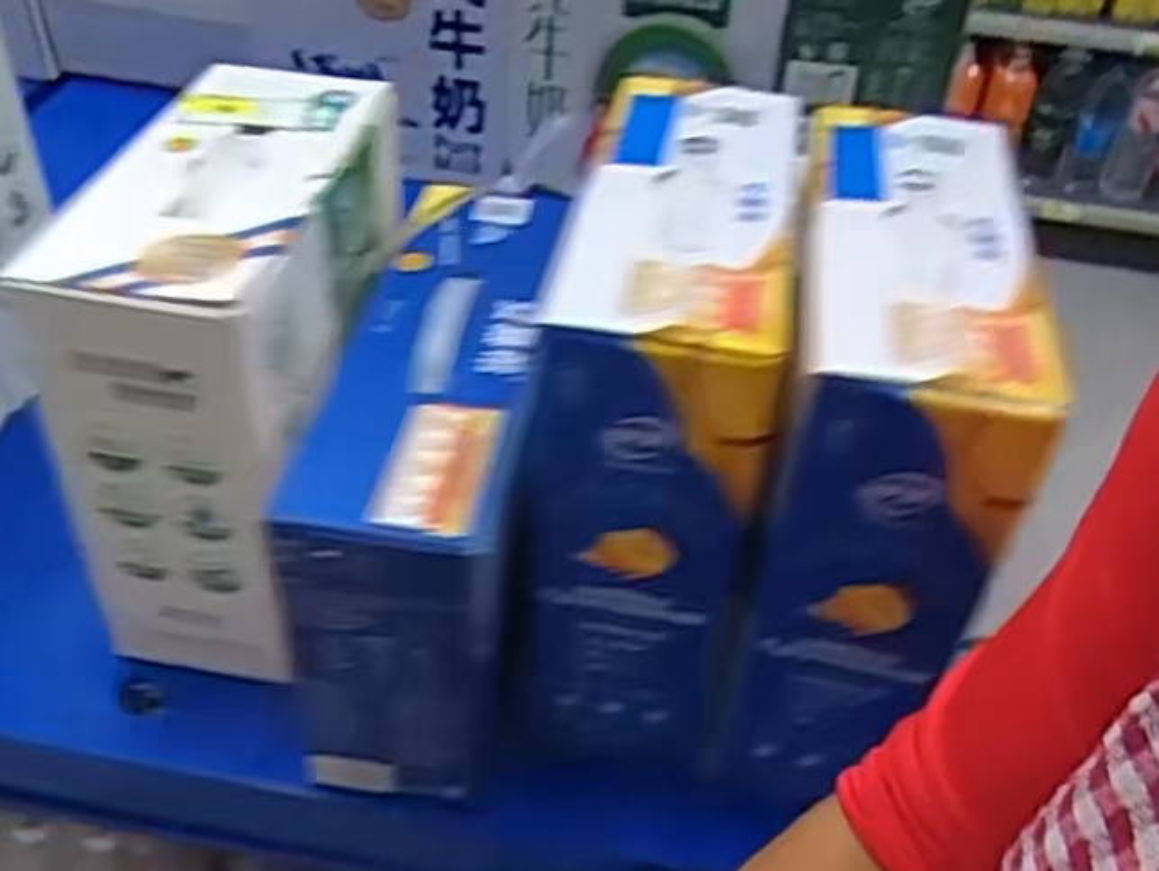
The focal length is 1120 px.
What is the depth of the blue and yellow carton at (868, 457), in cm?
63.8
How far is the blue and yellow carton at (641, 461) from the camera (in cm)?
65.4
